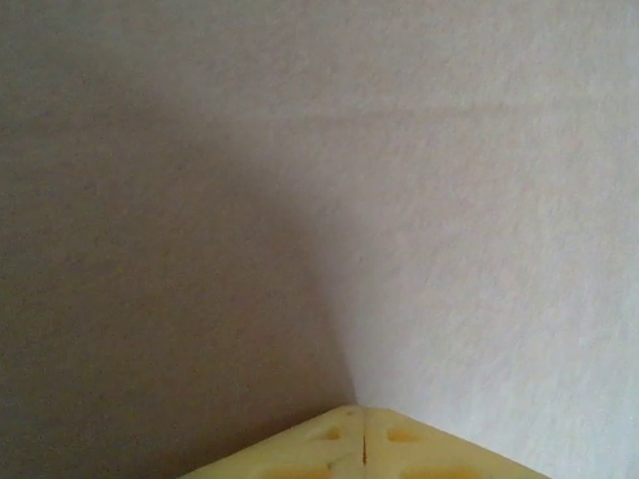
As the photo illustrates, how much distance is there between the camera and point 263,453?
7.4 centimetres

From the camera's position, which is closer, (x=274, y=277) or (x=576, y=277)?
(x=274, y=277)

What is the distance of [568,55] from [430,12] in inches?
2.07

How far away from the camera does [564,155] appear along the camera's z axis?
5.48 inches

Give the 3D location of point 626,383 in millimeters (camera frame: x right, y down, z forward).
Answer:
(102, 48, 163)

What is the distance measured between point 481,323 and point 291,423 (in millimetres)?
54

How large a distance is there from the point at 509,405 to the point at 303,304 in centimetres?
7.1

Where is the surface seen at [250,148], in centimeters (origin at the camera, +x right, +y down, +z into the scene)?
(-1.2, -1.6, 9.0)

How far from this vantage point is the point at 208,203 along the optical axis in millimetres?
86

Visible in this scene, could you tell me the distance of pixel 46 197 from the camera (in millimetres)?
75

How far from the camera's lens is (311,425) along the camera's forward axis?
0.271ft

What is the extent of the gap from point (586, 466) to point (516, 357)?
53mm

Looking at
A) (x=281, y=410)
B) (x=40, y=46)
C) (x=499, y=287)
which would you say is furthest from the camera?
(x=499, y=287)

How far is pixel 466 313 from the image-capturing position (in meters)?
0.121

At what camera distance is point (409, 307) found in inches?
4.38

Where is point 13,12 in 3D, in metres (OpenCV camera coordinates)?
(-0.041, -0.031, 0.072)

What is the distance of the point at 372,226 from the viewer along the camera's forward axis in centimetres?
10.5

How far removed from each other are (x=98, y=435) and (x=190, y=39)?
0.063 m

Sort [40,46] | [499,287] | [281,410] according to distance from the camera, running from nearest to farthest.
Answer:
[40,46]
[281,410]
[499,287]

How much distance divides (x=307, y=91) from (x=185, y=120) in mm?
24

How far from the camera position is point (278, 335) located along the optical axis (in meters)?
0.094

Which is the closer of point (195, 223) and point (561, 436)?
point (195, 223)

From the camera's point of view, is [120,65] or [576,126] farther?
[576,126]
